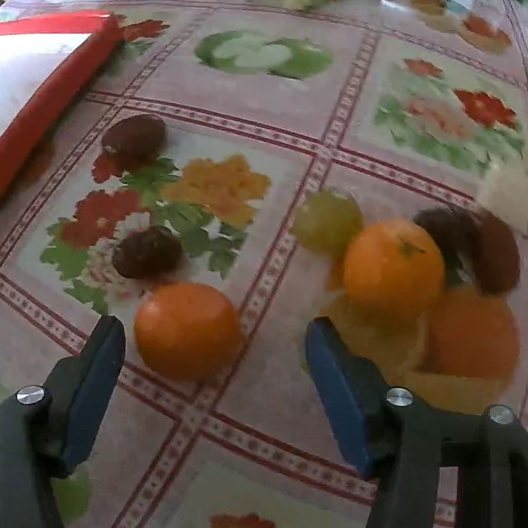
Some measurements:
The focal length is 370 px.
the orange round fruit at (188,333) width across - 3.3cm
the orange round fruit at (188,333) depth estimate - 10.6cm
